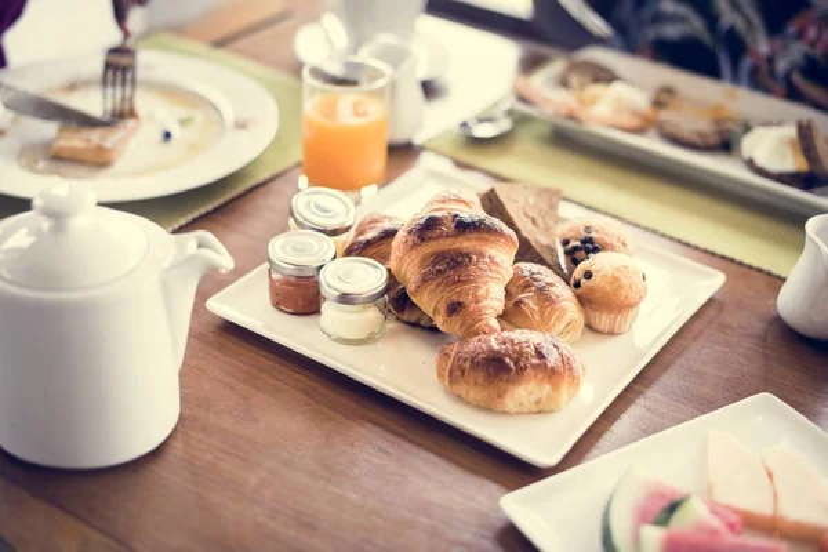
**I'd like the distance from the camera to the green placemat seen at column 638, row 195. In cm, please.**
Roughly 100.6 centimeters from the viewpoint.

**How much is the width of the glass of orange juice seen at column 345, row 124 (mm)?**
61 millimeters, roughly.

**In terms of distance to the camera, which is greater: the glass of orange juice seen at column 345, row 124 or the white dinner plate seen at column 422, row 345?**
The glass of orange juice lies farther out.

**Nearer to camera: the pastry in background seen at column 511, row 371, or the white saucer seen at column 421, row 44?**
The nearer one is the pastry in background.

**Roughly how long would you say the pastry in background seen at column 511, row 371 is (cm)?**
It's 8.1 centimeters long.

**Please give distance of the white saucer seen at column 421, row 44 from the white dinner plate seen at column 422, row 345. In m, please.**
Close to 0.485 meters.

